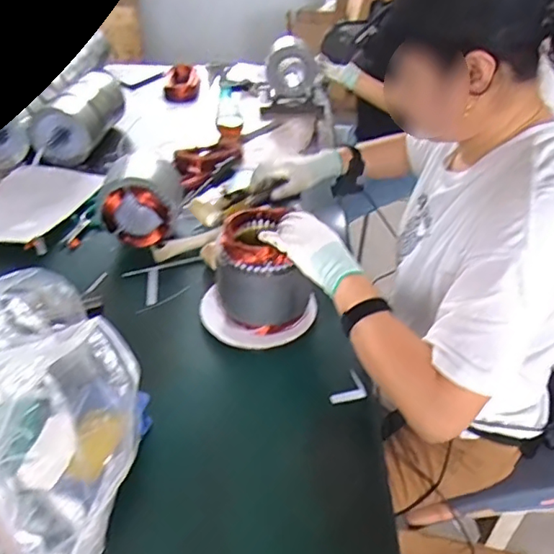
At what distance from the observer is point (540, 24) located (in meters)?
0.68

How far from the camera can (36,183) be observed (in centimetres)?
136.4

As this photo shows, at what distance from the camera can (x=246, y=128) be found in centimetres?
179.1

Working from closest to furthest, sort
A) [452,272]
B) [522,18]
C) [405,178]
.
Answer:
[522,18] < [452,272] < [405,178]

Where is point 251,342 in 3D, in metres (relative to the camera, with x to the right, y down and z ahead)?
(-0.043, 0.109, 0.909)

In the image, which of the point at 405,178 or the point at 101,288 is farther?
the point at 405,178

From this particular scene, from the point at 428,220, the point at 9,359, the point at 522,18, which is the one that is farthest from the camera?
the point at 428,220

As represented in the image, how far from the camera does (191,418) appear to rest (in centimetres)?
79.2

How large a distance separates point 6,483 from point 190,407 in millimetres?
366

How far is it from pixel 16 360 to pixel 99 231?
624mm

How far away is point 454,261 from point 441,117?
198mm

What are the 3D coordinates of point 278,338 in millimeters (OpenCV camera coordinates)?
(2, 103, 914)

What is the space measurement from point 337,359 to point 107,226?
542mm

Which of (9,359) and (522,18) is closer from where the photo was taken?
(9,359)

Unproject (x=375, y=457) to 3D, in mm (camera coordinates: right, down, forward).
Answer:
(134, 244, 742)

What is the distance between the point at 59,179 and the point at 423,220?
3.056 ft

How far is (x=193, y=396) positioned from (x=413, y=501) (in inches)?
17.49

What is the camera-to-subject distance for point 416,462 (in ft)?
3.14

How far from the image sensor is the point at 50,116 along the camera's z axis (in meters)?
1.39

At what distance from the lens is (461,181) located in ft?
2.64

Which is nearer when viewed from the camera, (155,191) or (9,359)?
(9,359)

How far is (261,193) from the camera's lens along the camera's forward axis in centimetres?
123.6

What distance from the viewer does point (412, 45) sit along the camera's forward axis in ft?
2.25
